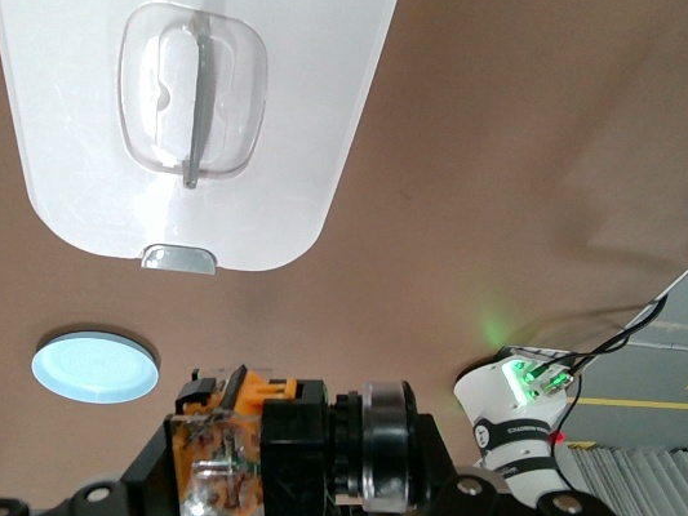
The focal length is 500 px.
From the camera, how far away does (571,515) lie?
0.100 metres

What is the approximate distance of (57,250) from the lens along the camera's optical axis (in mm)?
614

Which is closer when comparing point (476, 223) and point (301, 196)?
point (301, 196)

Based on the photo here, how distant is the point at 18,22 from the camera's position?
11.43 inches

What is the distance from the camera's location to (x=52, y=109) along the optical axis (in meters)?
0.332

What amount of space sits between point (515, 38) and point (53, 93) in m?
0.421

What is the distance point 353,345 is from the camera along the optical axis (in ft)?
2.752

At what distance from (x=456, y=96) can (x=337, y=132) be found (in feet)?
0.723

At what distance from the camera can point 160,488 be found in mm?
126

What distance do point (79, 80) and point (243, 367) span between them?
269 mm

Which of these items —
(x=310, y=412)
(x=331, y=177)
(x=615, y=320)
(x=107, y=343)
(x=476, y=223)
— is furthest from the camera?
(x=615, y=320)

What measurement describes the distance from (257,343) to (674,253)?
2.171 ft

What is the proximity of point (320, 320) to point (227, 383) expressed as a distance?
2.103 feet

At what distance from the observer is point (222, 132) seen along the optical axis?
36.2cm

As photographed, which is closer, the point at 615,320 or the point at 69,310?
the point at 69,310

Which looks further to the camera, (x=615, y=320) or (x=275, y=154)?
(x=615, y=320)

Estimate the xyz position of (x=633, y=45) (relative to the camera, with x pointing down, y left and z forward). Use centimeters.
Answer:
(-22.2, -30.1, 52.2)

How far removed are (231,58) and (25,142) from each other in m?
0.163

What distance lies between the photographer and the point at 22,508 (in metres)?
0.103

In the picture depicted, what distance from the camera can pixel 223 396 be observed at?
0.451ft

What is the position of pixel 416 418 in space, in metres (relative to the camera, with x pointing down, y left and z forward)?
(0.044, -0.020, 0.139)

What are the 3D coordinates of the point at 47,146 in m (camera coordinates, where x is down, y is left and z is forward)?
(-0.080, 0.214, 0.350)

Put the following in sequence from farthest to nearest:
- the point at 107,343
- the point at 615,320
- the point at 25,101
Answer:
the point at 615,320 > the point at 107,343 > the point at 25,101
